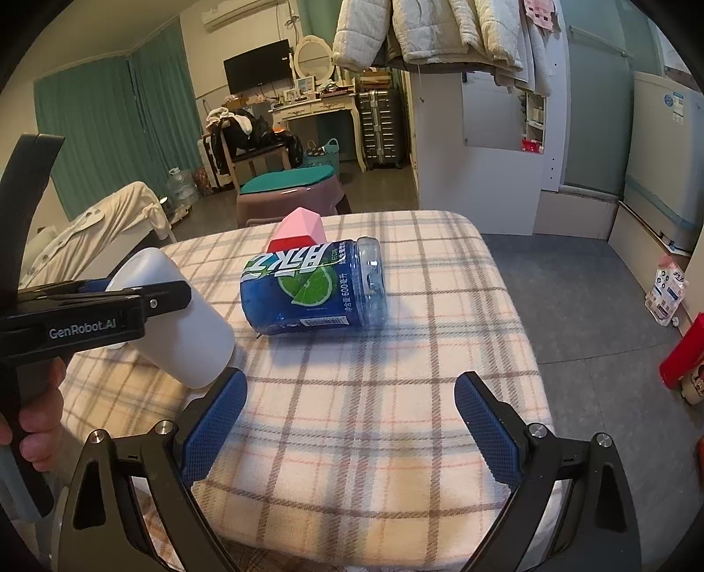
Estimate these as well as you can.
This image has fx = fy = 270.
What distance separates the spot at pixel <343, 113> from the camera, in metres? 1.988 m.
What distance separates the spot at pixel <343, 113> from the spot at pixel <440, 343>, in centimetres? 242.6 cm.
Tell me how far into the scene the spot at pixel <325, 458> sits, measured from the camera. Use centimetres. 15.0 cm.
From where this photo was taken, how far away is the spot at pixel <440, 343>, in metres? 0.204 m.
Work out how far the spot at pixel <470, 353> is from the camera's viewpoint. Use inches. 7.5 in.
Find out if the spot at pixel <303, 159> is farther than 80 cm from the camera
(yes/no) Yes.
